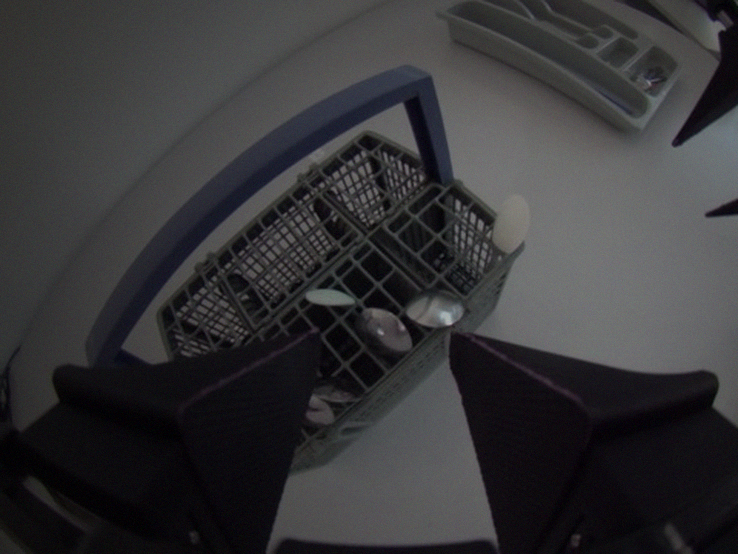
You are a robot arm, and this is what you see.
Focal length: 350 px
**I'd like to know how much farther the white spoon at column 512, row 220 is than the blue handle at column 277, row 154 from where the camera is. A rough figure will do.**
48 millimeters

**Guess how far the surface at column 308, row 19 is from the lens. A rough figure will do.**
520 millimeters

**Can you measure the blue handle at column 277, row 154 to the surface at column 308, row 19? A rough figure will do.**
597 millimeters

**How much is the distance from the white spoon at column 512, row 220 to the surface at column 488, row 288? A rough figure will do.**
44 millimeters

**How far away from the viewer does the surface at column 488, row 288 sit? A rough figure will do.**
194 millimeters

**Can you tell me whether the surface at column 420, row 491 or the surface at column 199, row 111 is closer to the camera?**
The surface at column 420, row 491

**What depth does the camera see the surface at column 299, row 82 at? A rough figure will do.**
495 millimeters

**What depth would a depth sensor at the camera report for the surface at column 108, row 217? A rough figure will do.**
484 millimeters

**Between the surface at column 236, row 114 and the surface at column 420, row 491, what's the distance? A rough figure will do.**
570 millimeters

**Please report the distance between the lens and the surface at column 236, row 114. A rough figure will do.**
499 millimeters

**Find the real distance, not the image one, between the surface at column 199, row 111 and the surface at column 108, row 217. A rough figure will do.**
249 millimeters

